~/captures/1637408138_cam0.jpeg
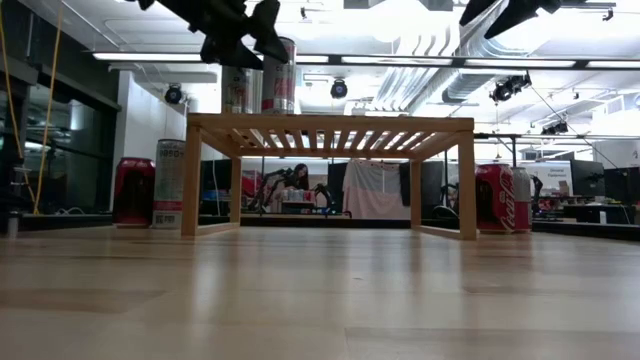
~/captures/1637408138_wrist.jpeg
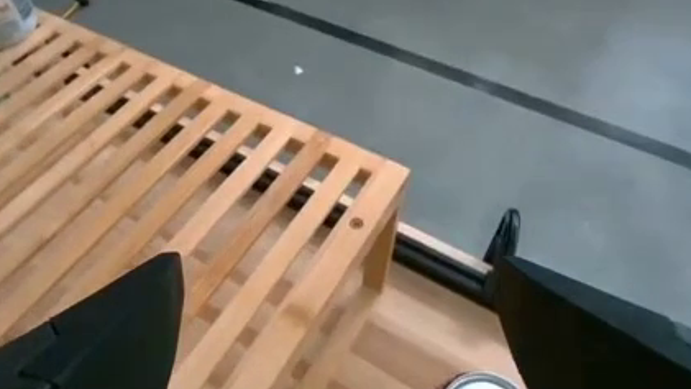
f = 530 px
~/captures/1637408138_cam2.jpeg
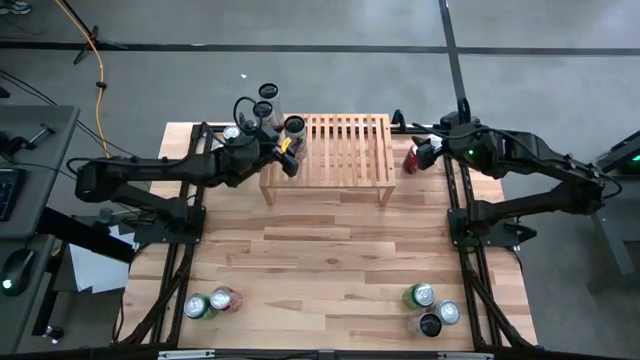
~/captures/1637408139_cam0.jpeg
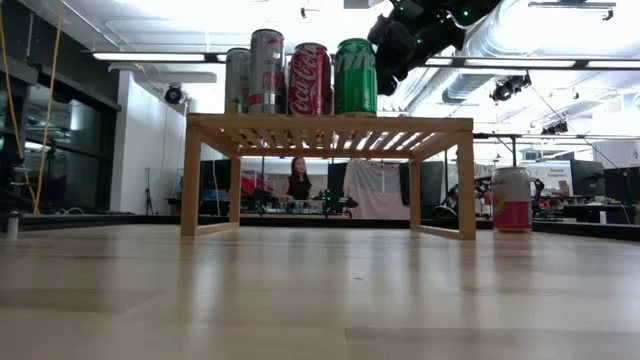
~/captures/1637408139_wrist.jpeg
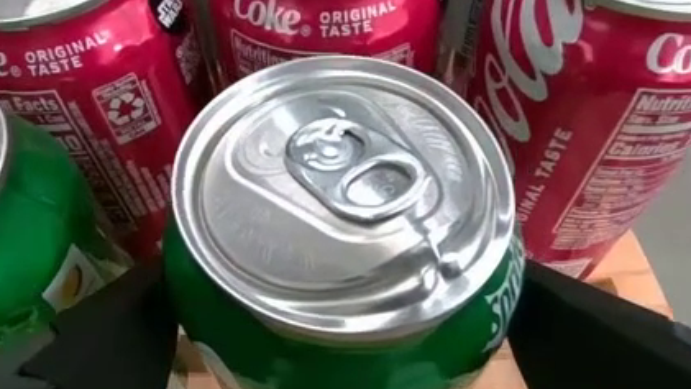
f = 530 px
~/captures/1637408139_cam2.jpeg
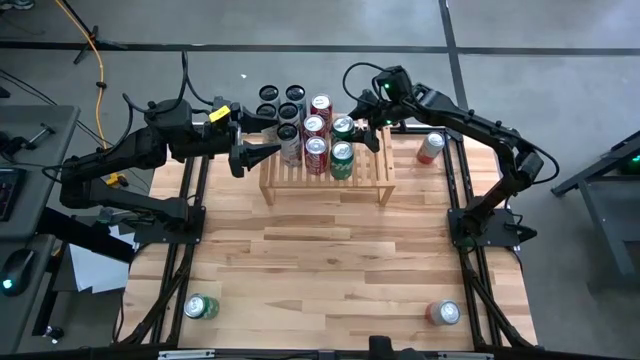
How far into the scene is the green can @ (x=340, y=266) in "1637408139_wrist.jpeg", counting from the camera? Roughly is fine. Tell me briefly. Estimated at 8 cm.
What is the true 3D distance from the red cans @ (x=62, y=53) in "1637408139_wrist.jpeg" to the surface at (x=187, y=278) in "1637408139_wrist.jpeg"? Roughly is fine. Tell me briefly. Approximately 7 cm.
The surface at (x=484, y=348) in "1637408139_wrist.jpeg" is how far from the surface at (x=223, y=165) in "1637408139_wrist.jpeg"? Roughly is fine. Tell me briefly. My estimate is 5 cm.
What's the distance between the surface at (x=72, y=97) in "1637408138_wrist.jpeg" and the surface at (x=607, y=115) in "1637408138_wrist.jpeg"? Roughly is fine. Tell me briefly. That's roughly 188 cm.
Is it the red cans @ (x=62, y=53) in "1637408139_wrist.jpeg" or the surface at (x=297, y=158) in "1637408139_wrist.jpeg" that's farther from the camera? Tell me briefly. Probably the red cans @ (x=62, y=53) in "1637408139_wrist.jpeg".
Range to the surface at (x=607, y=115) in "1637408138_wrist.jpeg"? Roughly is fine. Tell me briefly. 189 cm.
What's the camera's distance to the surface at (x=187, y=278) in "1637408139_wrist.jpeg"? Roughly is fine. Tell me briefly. Its depth is about 8 cm.
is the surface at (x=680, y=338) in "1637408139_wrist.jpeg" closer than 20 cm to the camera Yes
